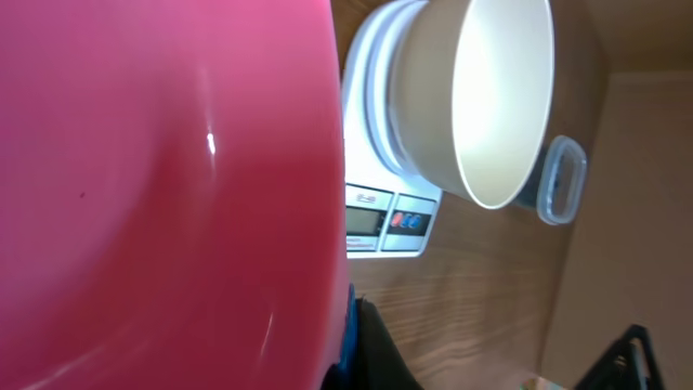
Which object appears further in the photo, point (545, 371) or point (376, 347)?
point (545, 371)

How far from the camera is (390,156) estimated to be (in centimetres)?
26.8

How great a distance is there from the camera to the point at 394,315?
381mm

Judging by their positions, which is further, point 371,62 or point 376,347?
point 371,62

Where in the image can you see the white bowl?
(498, 98)

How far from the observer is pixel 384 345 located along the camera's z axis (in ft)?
0.23

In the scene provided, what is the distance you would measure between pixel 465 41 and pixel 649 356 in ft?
1.38

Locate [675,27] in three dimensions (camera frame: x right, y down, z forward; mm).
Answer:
(627, -322, 667)

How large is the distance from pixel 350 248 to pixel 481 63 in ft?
0.66

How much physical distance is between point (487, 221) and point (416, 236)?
0.684ft

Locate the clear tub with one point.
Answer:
[563,178]

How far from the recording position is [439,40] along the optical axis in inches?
7.77

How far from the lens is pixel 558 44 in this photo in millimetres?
588

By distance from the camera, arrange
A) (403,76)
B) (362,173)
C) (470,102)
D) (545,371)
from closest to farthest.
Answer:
(403,76)
(362,173)
(470,102)
(545,371)

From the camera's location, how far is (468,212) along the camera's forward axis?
45.8 centimetres

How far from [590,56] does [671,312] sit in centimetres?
57.0

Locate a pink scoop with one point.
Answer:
[162, 195]

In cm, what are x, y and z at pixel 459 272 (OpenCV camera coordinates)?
(15.1, 10.3, 47.2)

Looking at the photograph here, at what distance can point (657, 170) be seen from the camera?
2.597 ft

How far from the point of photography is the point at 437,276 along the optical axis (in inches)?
17.06

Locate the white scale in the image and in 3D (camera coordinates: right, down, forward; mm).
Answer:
(378, 217), at (26, 18, 298)
